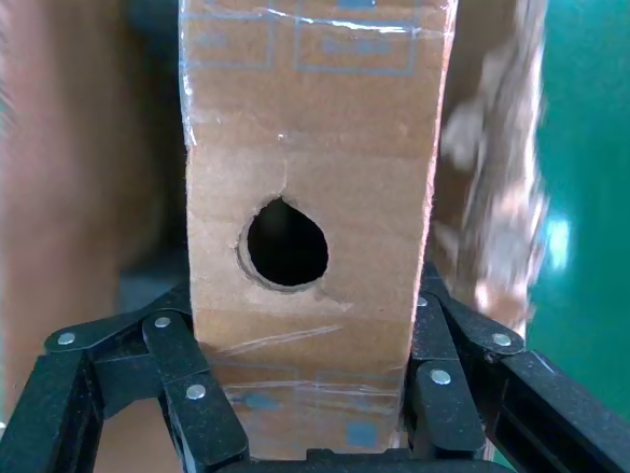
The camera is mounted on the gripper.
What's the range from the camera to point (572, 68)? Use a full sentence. The camera's distance to point (572, 68) comes out to 44 centimetres.
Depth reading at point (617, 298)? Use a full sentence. Point (617, 298) lies at roughly 47 centimetres from the camera.
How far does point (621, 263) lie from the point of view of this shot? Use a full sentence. In camera coordinates, point (621, 263) has a depth of 47 centimetres.
